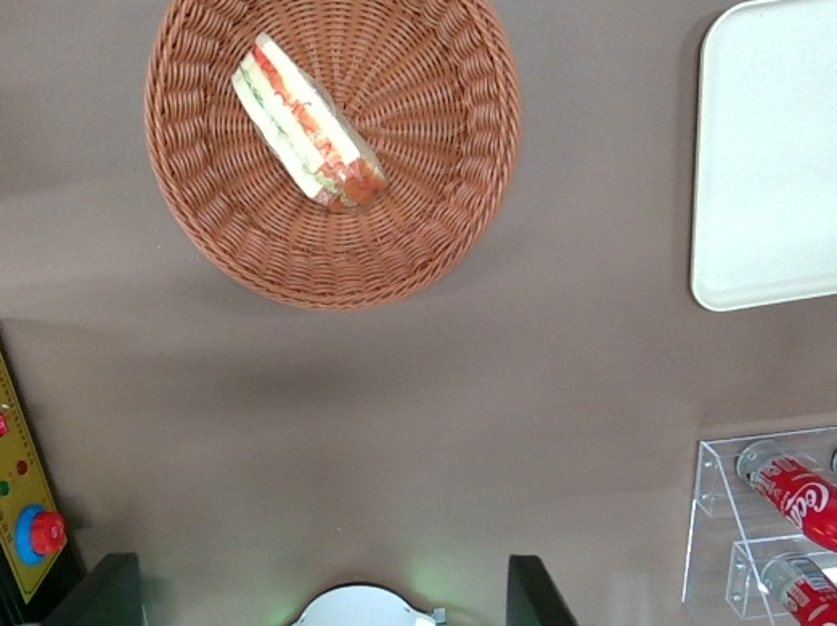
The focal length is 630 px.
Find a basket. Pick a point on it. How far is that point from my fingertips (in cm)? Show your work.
Where the fingertips would meet: pixel (329, 564), depth ≈ 16.3 cm
Basket: pixel (408, 50), depth ≈ 50.2 cm
Ahead = object depth − fingertip depth = 50.2 − 16.3 = 33.9 cm
Right of the fingertips ≈ 3.9 cm
Down from the fingertips ≈ -30.7 cm
Straight-line distance = √(ahead² + right² + down²) = √(33.9² + 3.9² + (-30.7)²) = 45.9 cm
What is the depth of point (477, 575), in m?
0.732
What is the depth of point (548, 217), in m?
0.573
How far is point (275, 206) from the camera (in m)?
0.547
